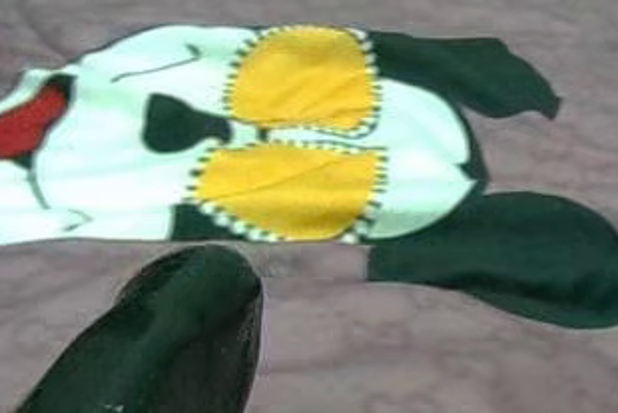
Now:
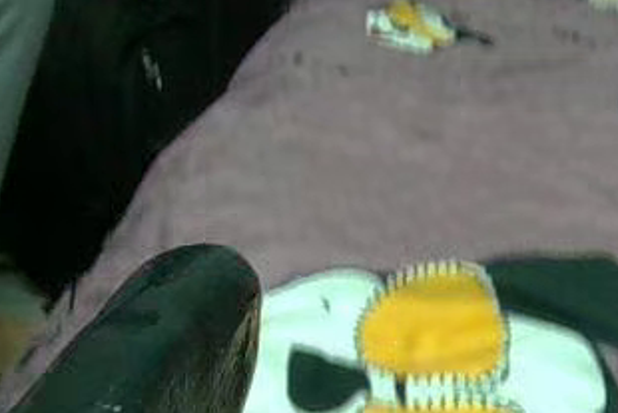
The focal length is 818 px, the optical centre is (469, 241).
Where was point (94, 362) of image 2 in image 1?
on the gripper
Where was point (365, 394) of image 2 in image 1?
[222, 140]
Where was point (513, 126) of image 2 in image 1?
out of view
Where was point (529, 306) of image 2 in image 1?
[404, 75]
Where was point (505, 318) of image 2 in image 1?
[379, 86]
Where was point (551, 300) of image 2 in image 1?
[428, 72]
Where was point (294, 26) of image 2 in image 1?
out of view
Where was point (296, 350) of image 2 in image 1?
[156, 96]
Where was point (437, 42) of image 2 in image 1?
out of view
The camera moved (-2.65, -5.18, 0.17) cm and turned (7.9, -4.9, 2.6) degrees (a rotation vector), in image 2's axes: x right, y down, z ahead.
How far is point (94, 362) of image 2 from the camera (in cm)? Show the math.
In image 1: it moves with the camera, so can't triangulate
Estimated depth ≈ 6.9 cm
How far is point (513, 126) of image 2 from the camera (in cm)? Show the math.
In image 1: out of view, so can't triangulate
Estimated depth ≈ 61.5 cm
